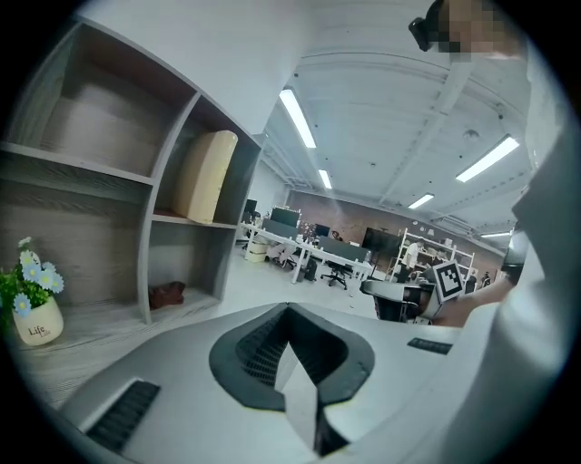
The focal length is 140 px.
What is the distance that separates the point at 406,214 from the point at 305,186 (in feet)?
12.936

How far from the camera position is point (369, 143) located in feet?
6.870

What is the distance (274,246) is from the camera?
3311 mm

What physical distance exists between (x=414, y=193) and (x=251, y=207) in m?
4.474

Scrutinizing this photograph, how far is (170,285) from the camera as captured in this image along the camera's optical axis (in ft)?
1.146

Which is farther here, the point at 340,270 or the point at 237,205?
the point at 340,270

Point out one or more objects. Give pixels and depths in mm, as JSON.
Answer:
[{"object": "book", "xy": [204, 178], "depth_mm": 274}]

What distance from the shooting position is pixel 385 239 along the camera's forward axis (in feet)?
14.380

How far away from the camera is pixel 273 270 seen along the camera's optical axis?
116.18 inches

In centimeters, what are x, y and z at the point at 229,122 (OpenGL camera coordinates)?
(-16.4, 29.1, -29.1)

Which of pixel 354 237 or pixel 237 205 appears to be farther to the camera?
pixel 354 237

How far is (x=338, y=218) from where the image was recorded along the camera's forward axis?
4950 mm

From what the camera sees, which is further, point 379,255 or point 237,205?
point 379,255

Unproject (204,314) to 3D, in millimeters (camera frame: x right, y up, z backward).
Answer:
(-271, -265, -351)

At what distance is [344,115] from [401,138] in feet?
3.311

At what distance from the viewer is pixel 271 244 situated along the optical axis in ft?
11.242

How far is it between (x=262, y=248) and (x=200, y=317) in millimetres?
2885

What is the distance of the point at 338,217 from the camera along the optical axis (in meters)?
4.952
